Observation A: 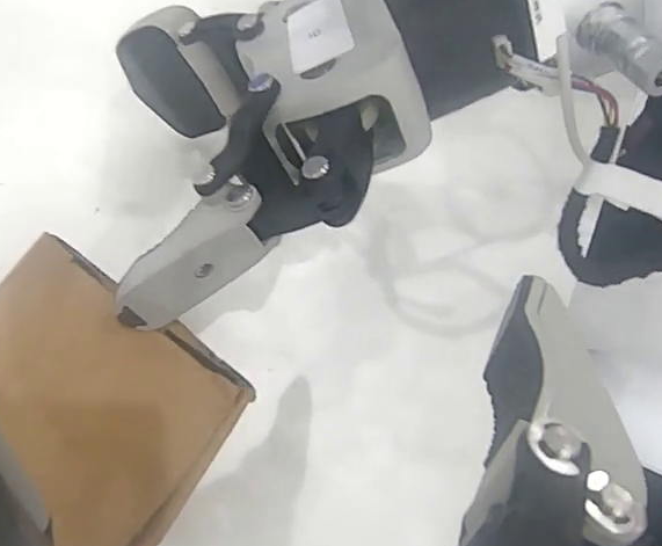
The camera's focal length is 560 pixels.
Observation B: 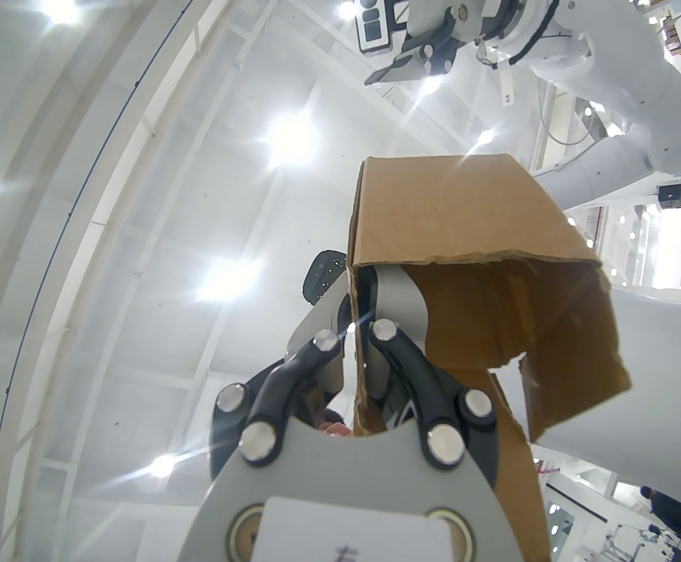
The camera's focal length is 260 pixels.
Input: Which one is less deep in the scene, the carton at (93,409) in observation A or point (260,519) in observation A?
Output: The carton at (93,409) in observation A
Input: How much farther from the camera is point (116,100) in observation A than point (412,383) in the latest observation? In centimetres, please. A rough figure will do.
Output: 20 cm
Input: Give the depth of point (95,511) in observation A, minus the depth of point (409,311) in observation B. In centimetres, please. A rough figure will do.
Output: 5 cm
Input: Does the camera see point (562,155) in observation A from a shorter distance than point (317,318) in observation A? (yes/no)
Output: No
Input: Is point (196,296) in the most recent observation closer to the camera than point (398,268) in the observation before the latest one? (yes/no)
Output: No
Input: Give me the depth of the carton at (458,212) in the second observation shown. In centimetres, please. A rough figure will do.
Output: 10 cm
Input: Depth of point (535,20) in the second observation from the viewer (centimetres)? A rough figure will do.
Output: 20 cm
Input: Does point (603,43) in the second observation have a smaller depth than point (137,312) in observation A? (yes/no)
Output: No
